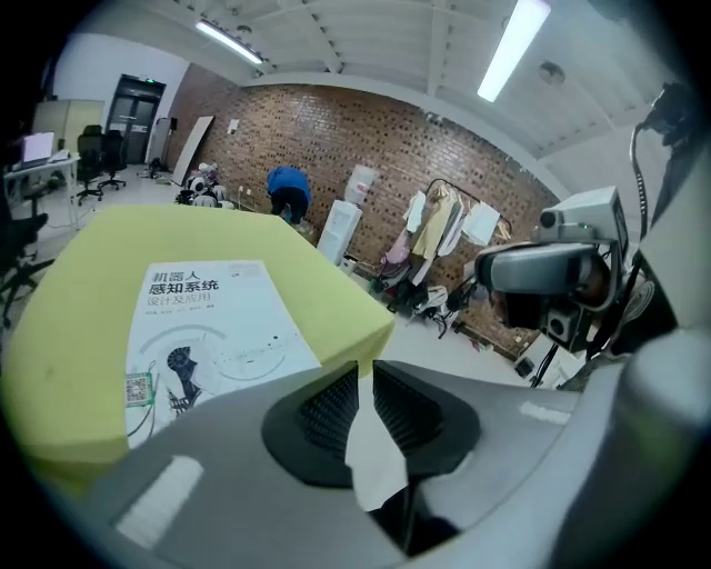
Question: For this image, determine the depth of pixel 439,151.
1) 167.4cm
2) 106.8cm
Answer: 1

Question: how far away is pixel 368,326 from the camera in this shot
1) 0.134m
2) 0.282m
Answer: 2

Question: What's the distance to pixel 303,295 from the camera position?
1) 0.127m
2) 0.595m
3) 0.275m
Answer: 3

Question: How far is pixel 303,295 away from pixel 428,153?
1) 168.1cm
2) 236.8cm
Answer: 2

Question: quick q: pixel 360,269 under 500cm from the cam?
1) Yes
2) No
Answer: 1

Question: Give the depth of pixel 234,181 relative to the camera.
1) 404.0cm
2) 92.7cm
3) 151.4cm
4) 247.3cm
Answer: 4

